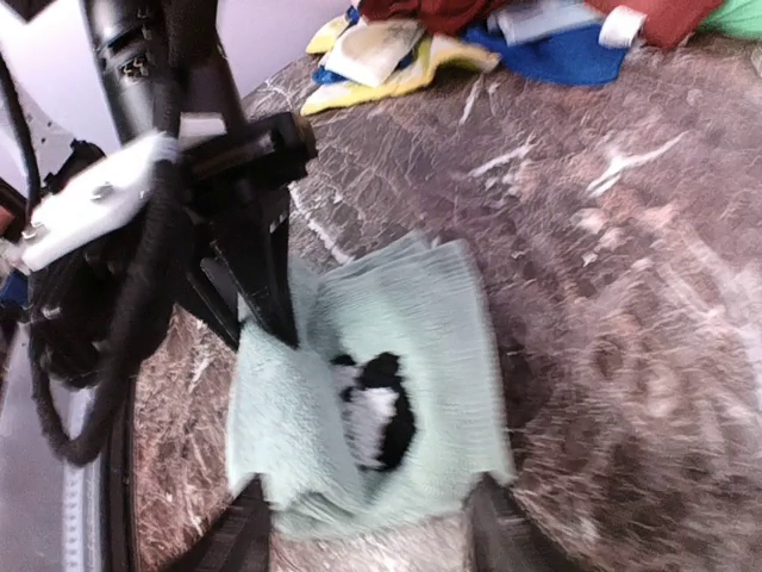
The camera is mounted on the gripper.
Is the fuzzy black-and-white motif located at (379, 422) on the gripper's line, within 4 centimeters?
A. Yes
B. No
A. Yes
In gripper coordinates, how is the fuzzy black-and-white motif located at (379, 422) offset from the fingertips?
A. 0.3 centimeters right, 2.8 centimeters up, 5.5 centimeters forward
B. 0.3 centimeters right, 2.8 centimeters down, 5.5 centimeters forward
B. 0.3 centimeters right, 2.8 centimeters down, 5.5 centimeters forward
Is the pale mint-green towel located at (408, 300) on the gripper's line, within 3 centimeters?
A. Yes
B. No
A. Yes
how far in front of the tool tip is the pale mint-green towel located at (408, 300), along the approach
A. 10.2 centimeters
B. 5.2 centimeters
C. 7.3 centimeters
A. 10.2 centimeters
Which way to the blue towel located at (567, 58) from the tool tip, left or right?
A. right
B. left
A. right
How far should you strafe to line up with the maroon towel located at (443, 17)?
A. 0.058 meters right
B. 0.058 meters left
A. 0.058 meters right
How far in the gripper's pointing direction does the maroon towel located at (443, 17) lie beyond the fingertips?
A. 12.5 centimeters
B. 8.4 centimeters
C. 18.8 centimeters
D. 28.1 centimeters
D. 28.1 centimeters
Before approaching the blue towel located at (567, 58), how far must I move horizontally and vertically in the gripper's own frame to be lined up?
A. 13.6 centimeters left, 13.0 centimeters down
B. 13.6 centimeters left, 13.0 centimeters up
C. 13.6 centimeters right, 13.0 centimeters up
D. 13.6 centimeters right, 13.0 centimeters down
C. 13.6 centimeters right, 13.0 centimeters up
